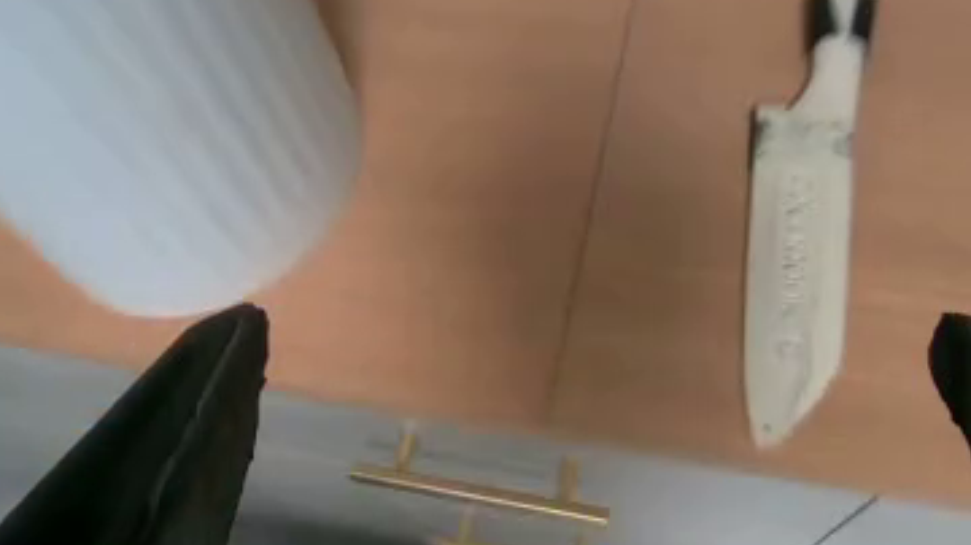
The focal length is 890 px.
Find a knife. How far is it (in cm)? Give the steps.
Position in the image: (799, 238)
Endpoints: (751, 174), (853, 184)
Apparent size = sqrt((853 - 751)^2 + (184 - 174)^2) = 102 px
True size: about 4.3 cm
Depth = focal length * true size / apparent size = 890 * 4.3 / 102 = 37.5 cm
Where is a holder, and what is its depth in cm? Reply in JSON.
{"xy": [87, 103], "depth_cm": 26.2}
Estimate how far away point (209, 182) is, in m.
0.317
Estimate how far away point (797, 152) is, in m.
0.377
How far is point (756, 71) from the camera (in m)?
0.415
